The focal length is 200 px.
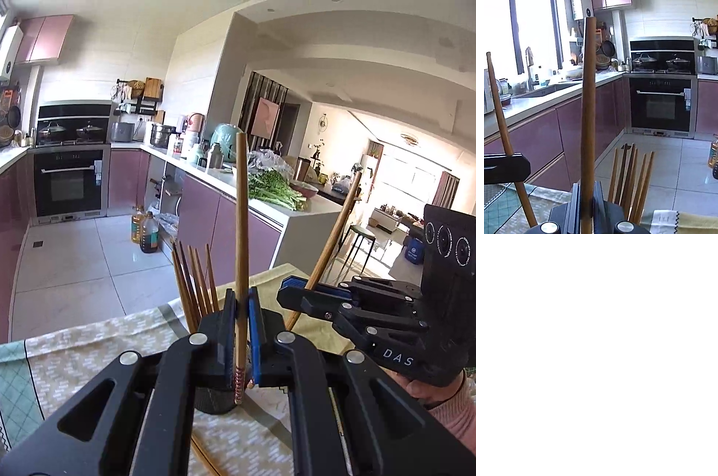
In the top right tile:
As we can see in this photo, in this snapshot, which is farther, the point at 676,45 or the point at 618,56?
the point at 618,56

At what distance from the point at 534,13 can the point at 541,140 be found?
164.8cm

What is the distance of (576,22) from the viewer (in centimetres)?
243.4

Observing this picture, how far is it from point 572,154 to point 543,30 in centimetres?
156.5

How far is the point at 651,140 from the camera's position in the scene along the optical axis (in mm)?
2390

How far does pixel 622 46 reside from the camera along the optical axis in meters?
2.816

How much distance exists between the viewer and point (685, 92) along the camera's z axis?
7.211ft

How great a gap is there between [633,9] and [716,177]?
2433 mm

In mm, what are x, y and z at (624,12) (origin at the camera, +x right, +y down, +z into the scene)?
(374, -1569, 2686)

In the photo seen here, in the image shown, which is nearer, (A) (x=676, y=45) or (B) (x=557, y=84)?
(B) (x=557, y=84)

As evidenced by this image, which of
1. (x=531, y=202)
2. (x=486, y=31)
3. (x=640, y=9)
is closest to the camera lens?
(x=531, y=202)

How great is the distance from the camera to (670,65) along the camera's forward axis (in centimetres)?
231.4

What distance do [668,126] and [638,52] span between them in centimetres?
108.3

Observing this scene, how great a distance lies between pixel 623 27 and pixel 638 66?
72.9 cm

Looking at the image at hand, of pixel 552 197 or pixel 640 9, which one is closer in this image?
pixel 552 197

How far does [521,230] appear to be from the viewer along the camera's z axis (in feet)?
1.104

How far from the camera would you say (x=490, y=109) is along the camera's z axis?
99.0cm

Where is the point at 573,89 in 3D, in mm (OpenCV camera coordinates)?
(-210, -215, 1513)

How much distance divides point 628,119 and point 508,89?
158.4 centimetres

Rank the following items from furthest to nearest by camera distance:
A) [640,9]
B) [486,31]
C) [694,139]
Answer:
1. [640,9]
2. [694,139]
3. [486,31]

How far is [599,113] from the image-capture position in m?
1.897

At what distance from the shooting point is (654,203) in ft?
4.489

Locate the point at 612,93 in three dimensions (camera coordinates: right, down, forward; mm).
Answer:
(125, -264, 2193)
